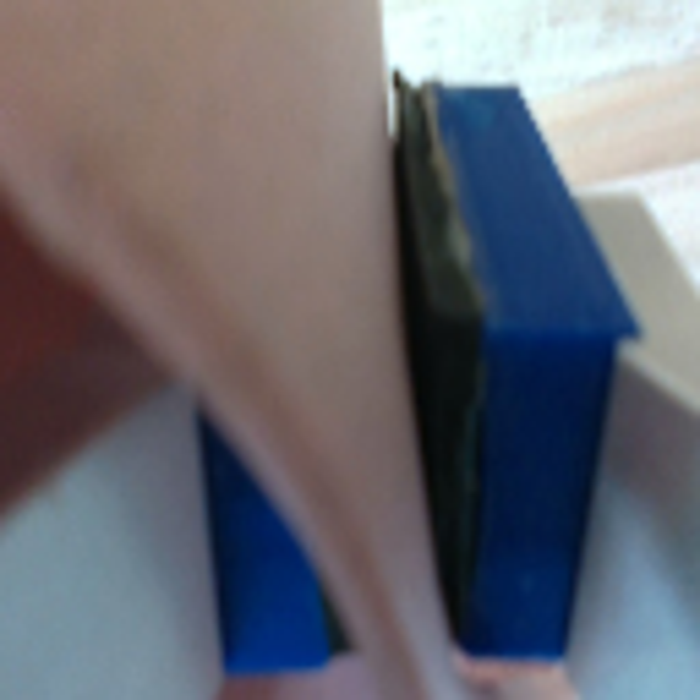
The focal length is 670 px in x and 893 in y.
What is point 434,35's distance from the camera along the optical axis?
0.262 m

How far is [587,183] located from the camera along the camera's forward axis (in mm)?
290

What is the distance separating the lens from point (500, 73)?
26.9cm

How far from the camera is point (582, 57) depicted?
26.6 centimetres

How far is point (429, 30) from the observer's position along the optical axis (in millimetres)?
262

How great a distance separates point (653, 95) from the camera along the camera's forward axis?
27.2cm

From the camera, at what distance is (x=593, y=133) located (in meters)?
0.280
